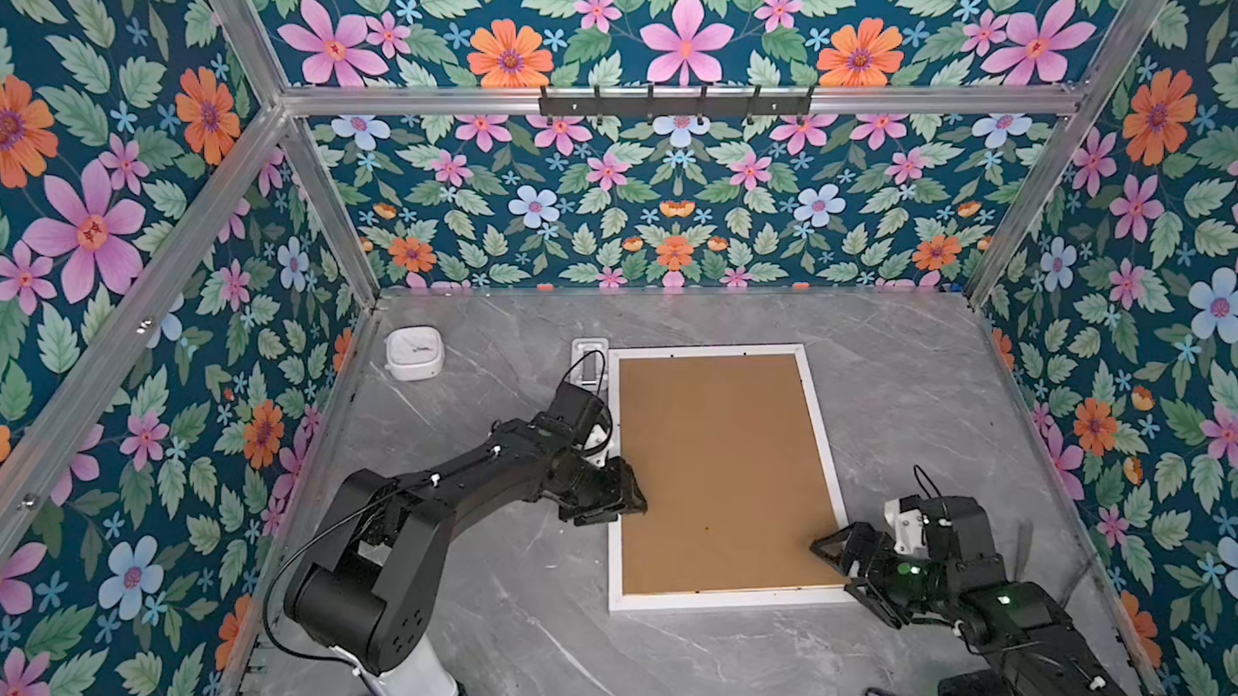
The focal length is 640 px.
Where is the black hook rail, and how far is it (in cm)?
(757, 107), 93.5 cm
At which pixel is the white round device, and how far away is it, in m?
(411, 352), 1.089 m
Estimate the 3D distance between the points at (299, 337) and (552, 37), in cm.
62.2
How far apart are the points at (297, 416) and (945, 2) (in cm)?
113.7
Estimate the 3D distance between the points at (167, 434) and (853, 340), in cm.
103.4
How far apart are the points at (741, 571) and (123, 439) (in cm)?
74.7
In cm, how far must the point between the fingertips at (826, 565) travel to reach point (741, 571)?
11.2
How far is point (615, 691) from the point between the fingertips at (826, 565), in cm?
31.4
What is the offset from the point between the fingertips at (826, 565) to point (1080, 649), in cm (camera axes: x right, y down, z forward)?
13.7, -2.2, -28.3
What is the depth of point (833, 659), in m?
0.82
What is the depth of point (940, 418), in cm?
105.0
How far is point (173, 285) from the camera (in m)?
0.72
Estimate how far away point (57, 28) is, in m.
0.62
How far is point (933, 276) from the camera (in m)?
1.24
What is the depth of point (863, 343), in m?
1.14
